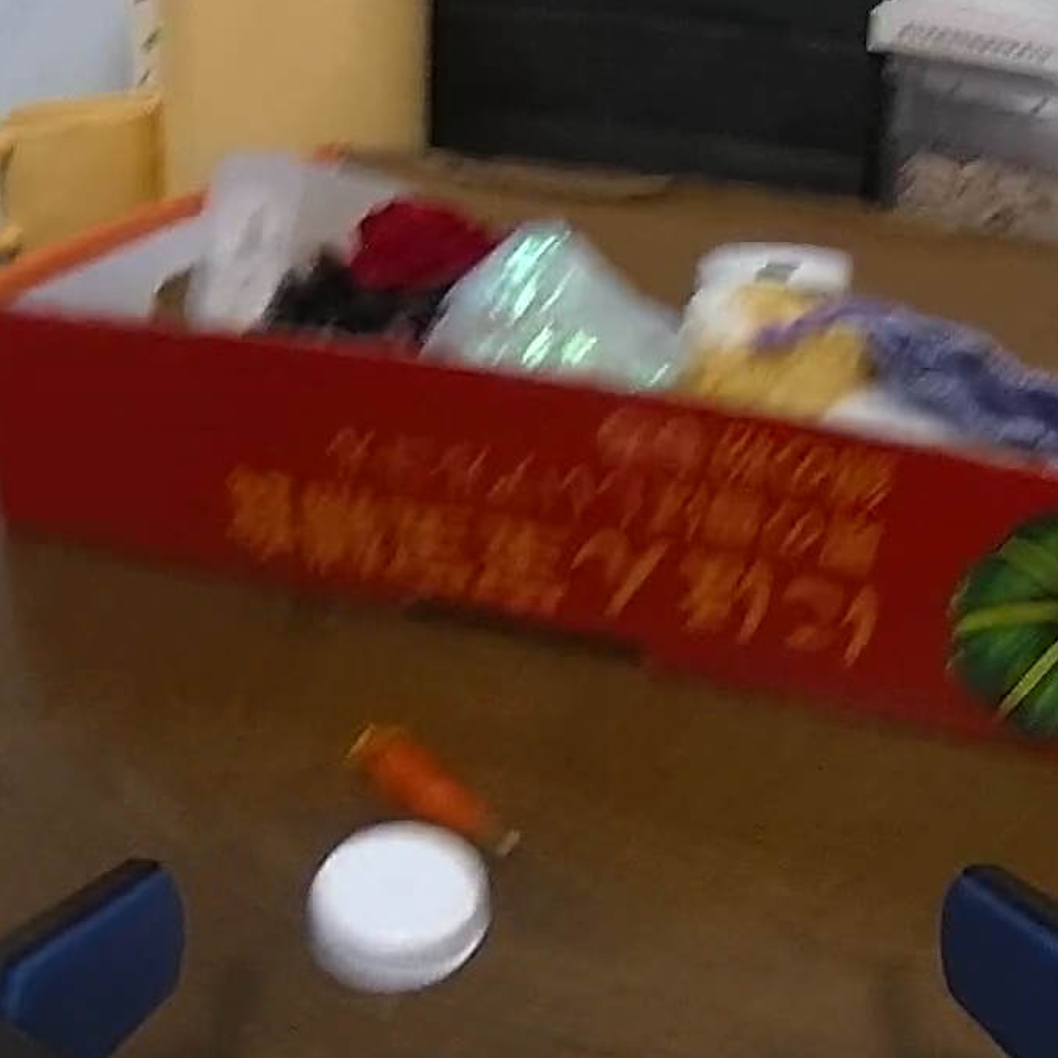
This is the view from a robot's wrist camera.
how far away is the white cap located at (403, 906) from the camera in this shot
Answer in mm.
roughly 191 mm
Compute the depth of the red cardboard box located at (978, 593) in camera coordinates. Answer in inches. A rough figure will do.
roughly 9 in
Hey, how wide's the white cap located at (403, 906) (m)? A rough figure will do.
roughly 0.03 m
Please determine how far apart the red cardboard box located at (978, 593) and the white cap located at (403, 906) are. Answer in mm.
roughly 131 mm
